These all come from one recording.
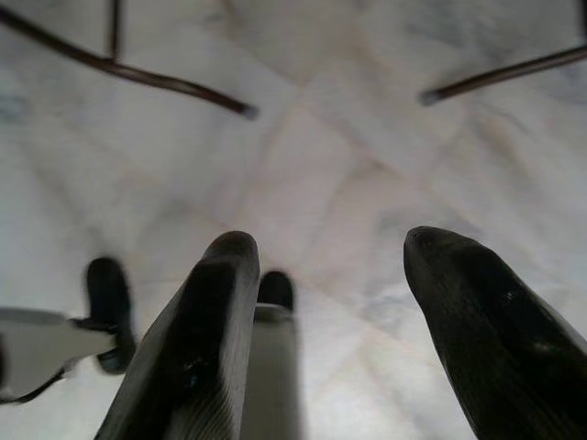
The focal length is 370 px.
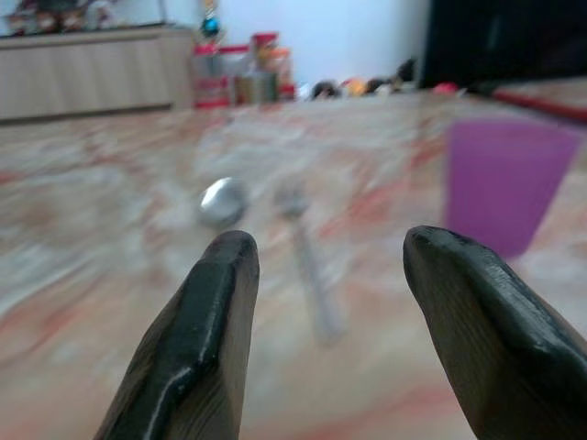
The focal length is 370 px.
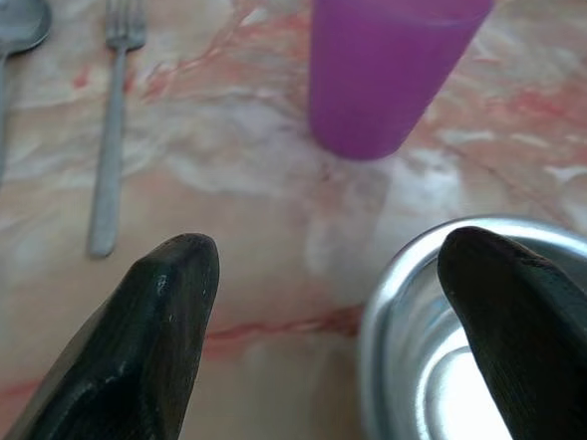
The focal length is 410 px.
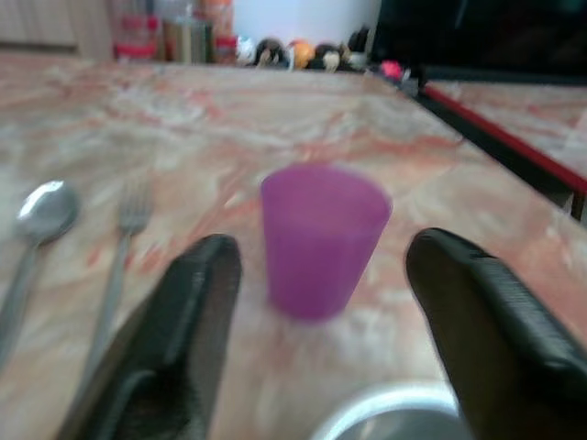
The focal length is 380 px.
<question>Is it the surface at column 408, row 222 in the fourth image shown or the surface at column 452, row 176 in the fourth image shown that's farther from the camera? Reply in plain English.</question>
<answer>Of the pair the surface at column 408, row 222 in the fourth image shown and the surface at column 452, row 176 in the fourth image shown, the one farther out is the surface at column 452, row 176 in the fourth image shown.</answer>
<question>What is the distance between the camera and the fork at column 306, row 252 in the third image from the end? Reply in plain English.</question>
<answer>Looking through the camera, the fork at column 306, row 252 in the third image from the end is about 254 mm away.</answer>
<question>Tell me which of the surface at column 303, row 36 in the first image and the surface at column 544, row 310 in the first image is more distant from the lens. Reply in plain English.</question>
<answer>Of the surface at column 303, row 36 in the first image and the surface at column 544, row 310 in the first image, the one sitting further away is the surface at column 303, row 36 in the first image.</answer>
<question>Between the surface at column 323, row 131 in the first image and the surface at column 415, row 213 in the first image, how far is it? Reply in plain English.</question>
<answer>Straight-line distance, the surface at column 415, row 213 in the first image to the surface at column 323, row 131 in the first image: 224 mm.</answer>
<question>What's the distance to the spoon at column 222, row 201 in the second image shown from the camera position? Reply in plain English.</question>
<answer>The distance from the camera to the spoon at column 222, row 201 in the second image shown is 310 mm.</answer>
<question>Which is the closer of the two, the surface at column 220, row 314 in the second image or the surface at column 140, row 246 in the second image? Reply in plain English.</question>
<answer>Looking at the surface at column 220, row 314 in the second image and the surface at column 140, row 246 in the second image, what sits nearer the lens is the surface at column 220, row 314 in the second image.</answer>
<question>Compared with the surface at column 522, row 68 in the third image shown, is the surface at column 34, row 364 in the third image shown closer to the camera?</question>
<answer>yes</answer>
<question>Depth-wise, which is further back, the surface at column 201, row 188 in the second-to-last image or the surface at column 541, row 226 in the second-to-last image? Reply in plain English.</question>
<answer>From the camera's viewpoint, the farther of the surface at column 201, row 188 in the second-to-last image and the surface at column 541, row 226 in the second-to-last image is the surface at column 201, row 188 in the second-to-last image.</answer>
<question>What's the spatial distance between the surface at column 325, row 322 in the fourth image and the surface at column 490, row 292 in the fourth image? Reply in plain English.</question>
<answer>distance from the surface at column 325, row 322 in the fourth image to the surface at column 490, row 292 in the fourth image is roughly 175 mm</answer>
